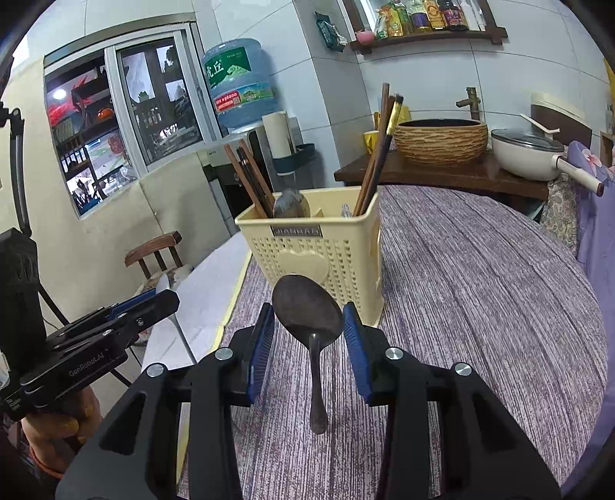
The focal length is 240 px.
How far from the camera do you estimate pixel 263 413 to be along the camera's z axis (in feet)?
0.668

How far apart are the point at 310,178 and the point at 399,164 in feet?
1.364

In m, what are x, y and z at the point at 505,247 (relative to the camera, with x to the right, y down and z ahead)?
(0.338, -0.002, 0.299)

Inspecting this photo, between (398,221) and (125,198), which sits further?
(125,198)

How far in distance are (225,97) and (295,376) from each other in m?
0.933

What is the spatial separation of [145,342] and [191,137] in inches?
35.76

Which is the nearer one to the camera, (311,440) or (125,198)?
(311,440)

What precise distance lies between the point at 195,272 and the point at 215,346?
0.245m

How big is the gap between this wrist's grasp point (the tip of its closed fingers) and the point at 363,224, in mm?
89

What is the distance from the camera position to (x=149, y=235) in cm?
82.5

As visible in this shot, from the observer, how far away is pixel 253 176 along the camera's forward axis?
271mm

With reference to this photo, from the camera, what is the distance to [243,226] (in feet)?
0.795

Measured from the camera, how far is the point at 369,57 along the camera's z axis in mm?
866

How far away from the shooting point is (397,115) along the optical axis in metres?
0.179

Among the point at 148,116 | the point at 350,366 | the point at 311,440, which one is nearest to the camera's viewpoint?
the point at 311,440

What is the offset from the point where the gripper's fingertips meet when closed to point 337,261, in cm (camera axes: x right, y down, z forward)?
(2.6, -2.5, 8.6)

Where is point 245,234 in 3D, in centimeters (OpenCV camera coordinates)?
(-6.7, -1.5, 24.8)

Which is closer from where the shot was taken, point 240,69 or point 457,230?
point 457,230

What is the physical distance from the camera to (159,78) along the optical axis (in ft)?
2.403

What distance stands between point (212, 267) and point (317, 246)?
35.3 cm

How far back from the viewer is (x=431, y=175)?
64.6cm

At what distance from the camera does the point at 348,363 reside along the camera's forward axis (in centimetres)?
23.6

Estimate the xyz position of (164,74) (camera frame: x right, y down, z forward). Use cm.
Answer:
(-68.7, -83.3, 74.2)

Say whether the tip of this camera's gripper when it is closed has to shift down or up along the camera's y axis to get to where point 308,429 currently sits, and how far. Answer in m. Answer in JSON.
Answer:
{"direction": "down", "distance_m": 0.139}

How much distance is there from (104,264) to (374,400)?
3.351ft

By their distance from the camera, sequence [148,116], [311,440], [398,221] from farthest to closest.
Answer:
[148,116], [398,221], [311,440]

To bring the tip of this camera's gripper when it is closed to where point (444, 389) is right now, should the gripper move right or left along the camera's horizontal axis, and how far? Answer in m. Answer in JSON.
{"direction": "right", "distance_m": 0.043}
